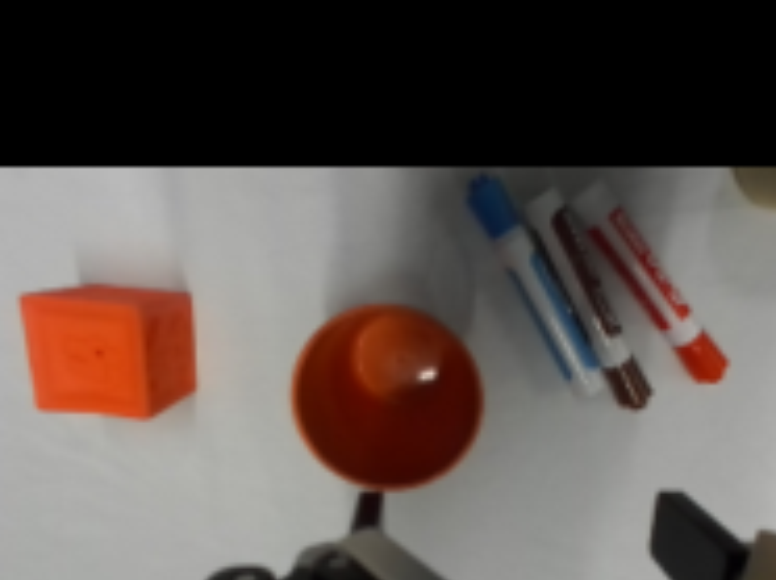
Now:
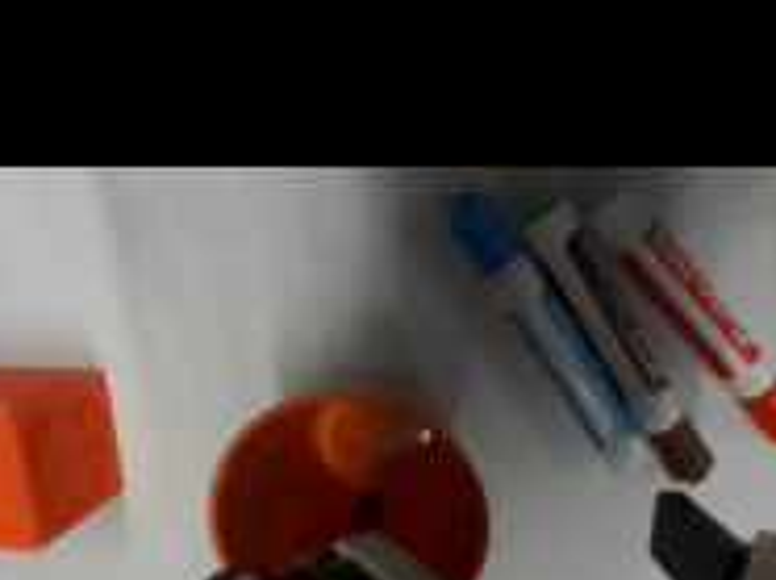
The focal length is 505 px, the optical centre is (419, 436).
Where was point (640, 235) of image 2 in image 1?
[607, 216]
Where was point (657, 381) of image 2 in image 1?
[613, 328]
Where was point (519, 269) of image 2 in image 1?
[516, 235]
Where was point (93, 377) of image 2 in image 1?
[184, 298]
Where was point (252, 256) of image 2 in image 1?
[314, 211]
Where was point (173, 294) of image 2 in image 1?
[250, 236]
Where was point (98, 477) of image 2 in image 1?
[181, 376]
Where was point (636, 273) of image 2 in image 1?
[602, 244]
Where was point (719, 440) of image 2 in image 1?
[657, 377]
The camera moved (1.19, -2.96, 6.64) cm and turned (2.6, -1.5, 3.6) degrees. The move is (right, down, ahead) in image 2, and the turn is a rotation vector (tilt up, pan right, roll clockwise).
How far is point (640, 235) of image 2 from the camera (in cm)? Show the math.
Same point in image 1: (607, 216)
Lens distortion: small
With the camera's turn undone = (607, 216) rotated by (-2.6, 1.5, -3.6) degrees = (605, 229)
Shift in x = 605 - 640 = -35 px
Pixels from centre = 605 - 419 = 186 px
Depth = (focal length · move right - pixels from centre · move ahead) / shift = (505 · 1.19 - 186 · 6.64) / (-35) = (600.95 - 1235.04) / (-35) = -634.09 / (-35) = 18.1 cm
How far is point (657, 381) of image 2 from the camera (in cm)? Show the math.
Same point in image 1: (613, 328)
Lens distortion: small
With the camera's turn undone = (613, 328) rotated by (-2.6, 1.5, -3.6) degrees = (620, 338)
Shift in y = 338 - 381 = -43 px
Pixels from centre = 338 - 436 = -98 px
Depth = (focal length · move down - pixels from centre · move ahead) / shift = (505 · (-2.96) - (-98) · 6.64) / (-43) = (-1494.8 - (-650.72)) / (-43) = -844.08 / (-43) = 19.6 cm
